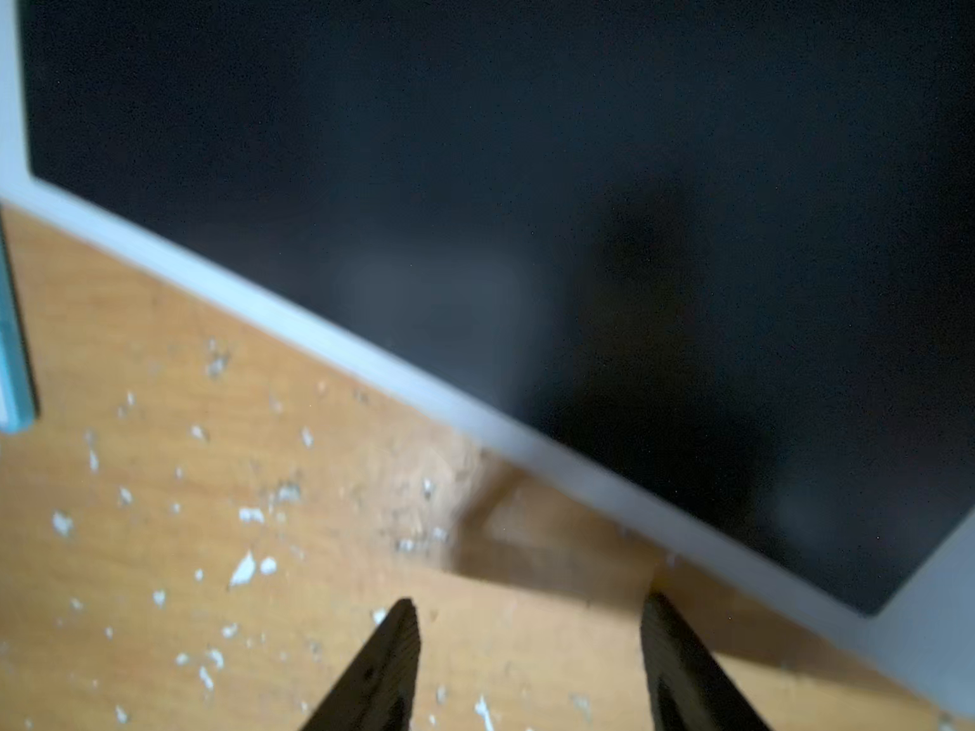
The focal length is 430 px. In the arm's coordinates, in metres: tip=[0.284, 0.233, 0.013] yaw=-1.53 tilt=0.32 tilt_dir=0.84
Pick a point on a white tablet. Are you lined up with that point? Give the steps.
White tablet: pixel (725, 252)
Where the gripper would land: (525, 597)
Offset right in the image ≈ 0.035 m
Offset up in the image ≈ 0.075 m
Image right, in the arm's axes = (cos(yaw), sin(yaw)) = (cos(-1.53), sin(-1.53)) = (0.041, -0.999)
Image up, in the arm's axes = (-sin(yaw), cos(yaw)) = (0.999, 0.041)
Move = offset right × image right + offset up × image up = 0.035 × (0.041, -0.999) + 0.075 × (0.999, 0.041) = (0.076, -0.032) m
New position = tip + move = (0.284, 0.233) + (0.076, -0.032) = (0.360, 0.201) m
Distance to move = √(0.076² + (-0.032)²) = 0.082 m
Lined up (within 0.02 m)? 0.082 ≥ 0.02, so no
